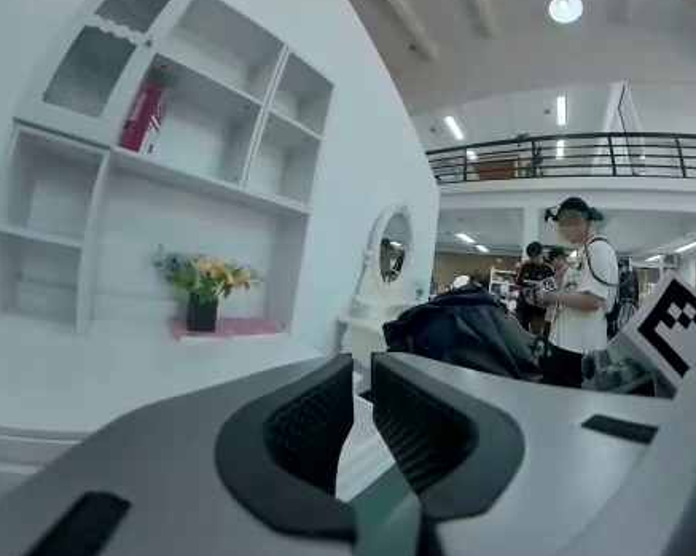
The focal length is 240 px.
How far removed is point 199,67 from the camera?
2.173 ft

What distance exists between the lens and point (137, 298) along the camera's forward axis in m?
0.71

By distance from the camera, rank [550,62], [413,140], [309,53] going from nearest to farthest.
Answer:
[309,53]
[413,140]
[550,62]

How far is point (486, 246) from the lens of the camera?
5.51 m

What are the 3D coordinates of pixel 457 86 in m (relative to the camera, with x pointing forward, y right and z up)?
(3.851, 2.359, 4.017)

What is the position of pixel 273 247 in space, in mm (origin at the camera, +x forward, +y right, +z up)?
(1073, -344, 134)

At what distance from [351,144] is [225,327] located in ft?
4.03

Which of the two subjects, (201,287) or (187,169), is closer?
(187,169)

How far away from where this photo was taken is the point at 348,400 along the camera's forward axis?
10.4 centimetres

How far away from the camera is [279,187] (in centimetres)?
105.2

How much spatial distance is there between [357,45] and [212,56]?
1106 mm

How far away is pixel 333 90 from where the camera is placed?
0.89 m

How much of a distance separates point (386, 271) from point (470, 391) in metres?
1.80

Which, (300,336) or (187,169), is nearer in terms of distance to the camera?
(187,169)

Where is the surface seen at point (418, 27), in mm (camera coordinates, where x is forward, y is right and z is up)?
(3173, 1403, 4985)

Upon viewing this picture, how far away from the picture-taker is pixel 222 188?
716 mm

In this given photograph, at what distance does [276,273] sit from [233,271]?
1.136ft

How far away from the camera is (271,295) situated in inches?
41.57

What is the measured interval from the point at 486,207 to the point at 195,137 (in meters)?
4.25

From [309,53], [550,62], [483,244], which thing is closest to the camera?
[309,53]

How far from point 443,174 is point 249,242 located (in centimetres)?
443.2

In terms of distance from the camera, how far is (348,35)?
1.14 meters

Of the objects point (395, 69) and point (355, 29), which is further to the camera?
point (395, 69)
